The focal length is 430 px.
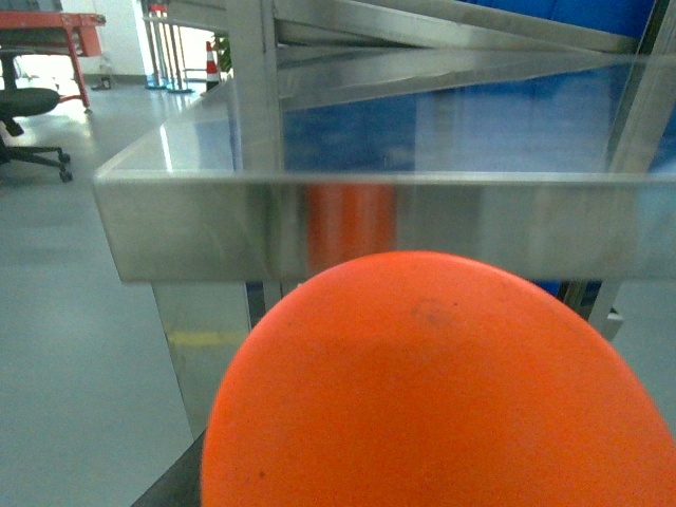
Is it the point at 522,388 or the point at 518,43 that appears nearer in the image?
the point at 522,388

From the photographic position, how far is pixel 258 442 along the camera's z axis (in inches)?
2.36

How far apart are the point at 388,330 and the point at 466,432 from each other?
18 millimetres

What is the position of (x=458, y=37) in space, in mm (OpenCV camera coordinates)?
(173, -340, 642)

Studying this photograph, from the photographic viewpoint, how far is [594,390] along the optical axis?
62 mm

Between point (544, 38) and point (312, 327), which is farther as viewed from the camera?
point (544, 38)

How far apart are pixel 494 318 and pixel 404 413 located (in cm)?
2.1

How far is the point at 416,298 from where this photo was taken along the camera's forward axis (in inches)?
2.79

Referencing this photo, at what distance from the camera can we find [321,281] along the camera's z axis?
77 millimetres

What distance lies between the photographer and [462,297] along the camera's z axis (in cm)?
7.1

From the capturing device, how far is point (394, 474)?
56 mm

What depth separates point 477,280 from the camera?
7.4 centimetres

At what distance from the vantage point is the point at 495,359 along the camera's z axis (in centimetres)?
6.4

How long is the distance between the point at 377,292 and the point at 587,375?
3.4cm

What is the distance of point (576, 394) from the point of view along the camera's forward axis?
61mm

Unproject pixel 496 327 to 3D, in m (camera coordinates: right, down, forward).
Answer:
(0.024, 0.011, 0.067)

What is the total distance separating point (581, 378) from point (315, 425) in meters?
0.040

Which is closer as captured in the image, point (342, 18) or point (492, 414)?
point (492, 414)

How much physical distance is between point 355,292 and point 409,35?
0.670 m

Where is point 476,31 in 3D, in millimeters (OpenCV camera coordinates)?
(200, -350, 642)
